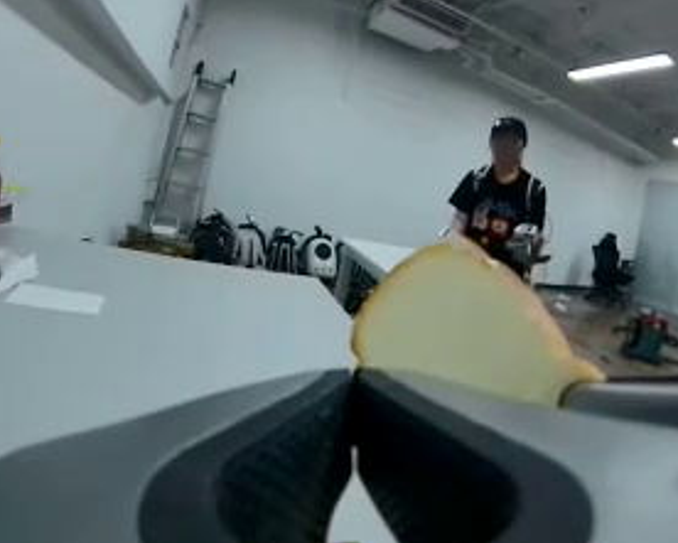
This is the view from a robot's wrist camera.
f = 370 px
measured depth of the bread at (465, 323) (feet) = 0.6
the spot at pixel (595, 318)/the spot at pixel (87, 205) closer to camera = spot at pixel (87, 205)
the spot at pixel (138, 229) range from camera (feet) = 8.6
